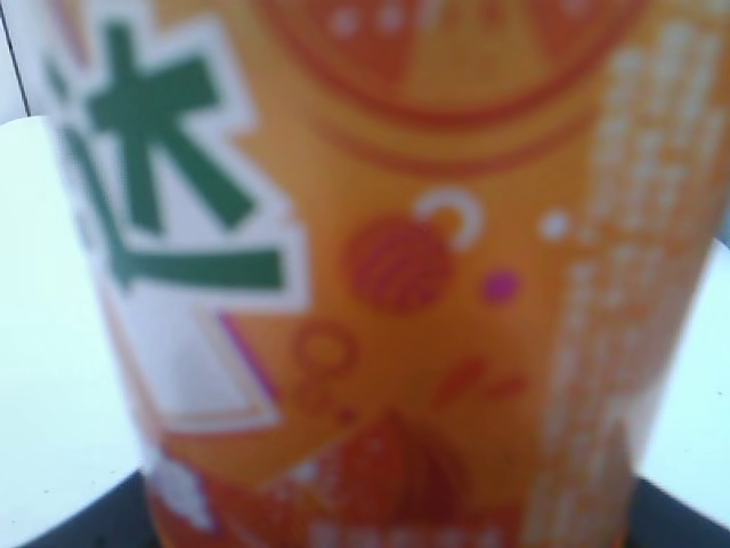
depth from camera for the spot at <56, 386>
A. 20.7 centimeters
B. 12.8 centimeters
A.
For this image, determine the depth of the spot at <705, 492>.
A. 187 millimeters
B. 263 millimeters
A.
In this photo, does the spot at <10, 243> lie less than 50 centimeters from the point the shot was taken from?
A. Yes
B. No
A.
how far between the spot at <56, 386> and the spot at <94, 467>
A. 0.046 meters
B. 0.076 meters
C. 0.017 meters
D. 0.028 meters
A.
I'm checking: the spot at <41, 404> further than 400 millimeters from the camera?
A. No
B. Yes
A.
